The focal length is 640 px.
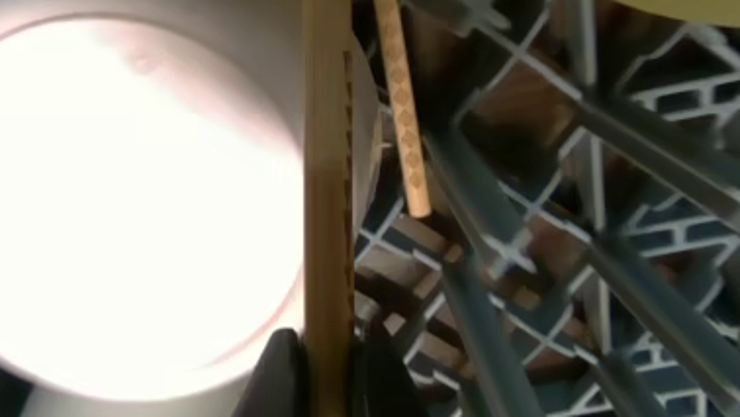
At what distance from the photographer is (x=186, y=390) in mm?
145

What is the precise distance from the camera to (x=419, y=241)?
233 millimetres

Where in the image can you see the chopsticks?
(327, 94)

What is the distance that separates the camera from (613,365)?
252mm

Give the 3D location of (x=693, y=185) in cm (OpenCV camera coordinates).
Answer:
(7.6, -0.6, 15.7)

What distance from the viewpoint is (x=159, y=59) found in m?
0.114

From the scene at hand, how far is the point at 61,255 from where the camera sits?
12.8 cm

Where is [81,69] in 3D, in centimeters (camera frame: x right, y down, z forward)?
(-5.4, -2.6, 11.3)

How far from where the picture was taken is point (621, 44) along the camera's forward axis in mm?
207

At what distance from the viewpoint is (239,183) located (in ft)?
0.412

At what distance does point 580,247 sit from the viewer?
0.767 ft

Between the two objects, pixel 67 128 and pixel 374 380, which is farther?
pixel 67 128

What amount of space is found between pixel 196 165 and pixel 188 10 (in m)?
0.030

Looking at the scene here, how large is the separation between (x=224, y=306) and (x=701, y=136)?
16.9 cm

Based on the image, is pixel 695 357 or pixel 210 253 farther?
pixel 695 357

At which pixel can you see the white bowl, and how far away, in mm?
(91, 173), 122 mm

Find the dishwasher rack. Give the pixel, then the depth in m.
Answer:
(637, 251), 0.227 m

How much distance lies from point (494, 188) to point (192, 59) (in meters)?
0.081

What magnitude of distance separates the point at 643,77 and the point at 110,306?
0.175 meters

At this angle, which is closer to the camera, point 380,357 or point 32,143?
point 380,357
